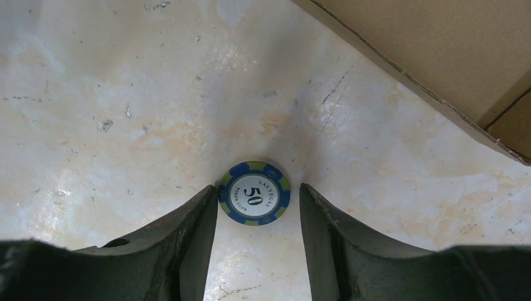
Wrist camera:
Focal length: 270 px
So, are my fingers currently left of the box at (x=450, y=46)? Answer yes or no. yes
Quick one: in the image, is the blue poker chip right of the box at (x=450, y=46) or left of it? left
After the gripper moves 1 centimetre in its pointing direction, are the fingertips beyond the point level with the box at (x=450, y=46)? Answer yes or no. no
